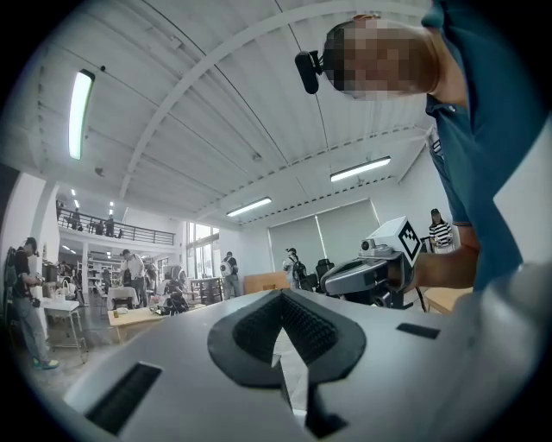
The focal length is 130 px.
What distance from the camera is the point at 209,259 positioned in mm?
4935

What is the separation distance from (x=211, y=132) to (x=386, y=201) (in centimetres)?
434.0

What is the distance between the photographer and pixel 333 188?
334.0 cm

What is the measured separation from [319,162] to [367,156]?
114.6cm

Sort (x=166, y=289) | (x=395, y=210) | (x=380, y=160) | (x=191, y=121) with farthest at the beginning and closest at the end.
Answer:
(x=166, y=289) > (x=395, y=210) > (x=380, y=160) > (x=191, y=121)

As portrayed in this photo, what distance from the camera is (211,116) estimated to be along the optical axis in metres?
1.128

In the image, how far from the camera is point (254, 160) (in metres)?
1.914

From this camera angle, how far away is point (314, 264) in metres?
3.836

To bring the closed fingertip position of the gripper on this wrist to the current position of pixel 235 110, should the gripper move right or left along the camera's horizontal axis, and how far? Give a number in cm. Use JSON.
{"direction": "left", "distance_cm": 46.9}

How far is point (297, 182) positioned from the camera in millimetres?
2819

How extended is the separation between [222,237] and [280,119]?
488.4cm

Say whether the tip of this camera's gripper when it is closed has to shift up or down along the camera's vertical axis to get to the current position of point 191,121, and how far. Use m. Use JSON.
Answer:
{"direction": "up", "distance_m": 1.207}

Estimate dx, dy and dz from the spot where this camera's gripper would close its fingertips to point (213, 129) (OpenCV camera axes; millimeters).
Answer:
(-793, -1179, 1191)

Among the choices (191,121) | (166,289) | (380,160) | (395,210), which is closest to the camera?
(191,121)

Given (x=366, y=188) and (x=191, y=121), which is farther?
(x=366, y=188)

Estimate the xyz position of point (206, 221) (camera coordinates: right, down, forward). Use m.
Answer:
(-2.101, -0.016, 3.561)

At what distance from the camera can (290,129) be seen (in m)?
1.505

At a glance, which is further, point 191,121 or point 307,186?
point 307,186

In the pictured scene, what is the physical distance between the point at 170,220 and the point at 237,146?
5830mm

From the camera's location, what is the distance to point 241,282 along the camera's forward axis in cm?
458.2

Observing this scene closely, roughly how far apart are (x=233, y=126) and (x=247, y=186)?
1.326m

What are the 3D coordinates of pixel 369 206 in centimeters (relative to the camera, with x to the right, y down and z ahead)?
(267.6, -44.6, 333.5)

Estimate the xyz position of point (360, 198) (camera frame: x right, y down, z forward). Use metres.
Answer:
(2.403, -0.699, 3.411)

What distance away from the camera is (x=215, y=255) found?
5031mm

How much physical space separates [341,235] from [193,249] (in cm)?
587.3

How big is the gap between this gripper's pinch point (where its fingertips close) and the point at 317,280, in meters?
3.880

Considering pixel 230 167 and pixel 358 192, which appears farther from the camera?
pixel 358 192
